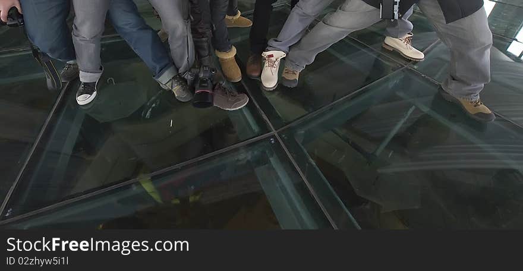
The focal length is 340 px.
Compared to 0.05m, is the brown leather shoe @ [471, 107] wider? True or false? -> true
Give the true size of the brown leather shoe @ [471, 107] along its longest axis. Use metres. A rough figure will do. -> 0.3m
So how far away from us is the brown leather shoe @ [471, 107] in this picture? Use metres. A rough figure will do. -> 1.6m
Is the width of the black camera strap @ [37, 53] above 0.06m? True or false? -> false
